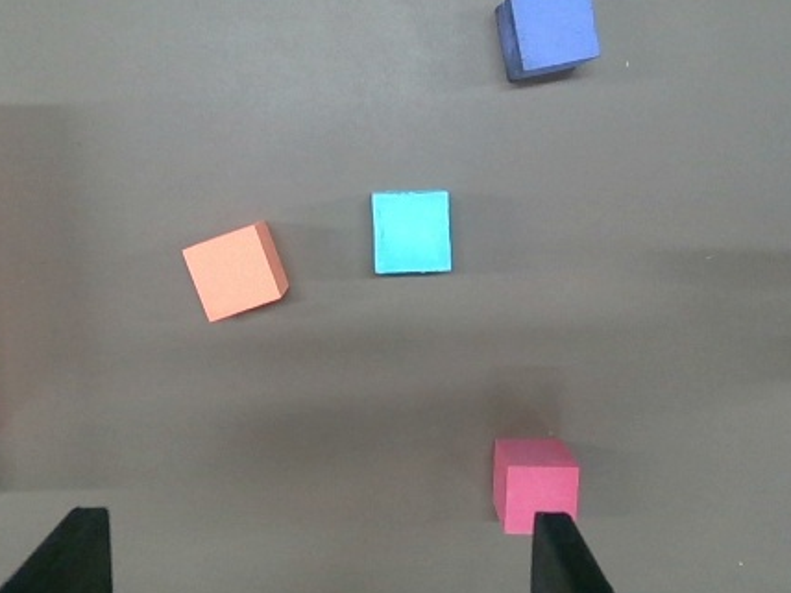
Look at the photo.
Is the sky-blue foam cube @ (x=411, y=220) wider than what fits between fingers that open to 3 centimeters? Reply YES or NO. YES
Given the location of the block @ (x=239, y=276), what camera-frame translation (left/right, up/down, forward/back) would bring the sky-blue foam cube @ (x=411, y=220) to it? 13.1 centimeters left, 4.2 centimeters down, 0.2 centimeters forward
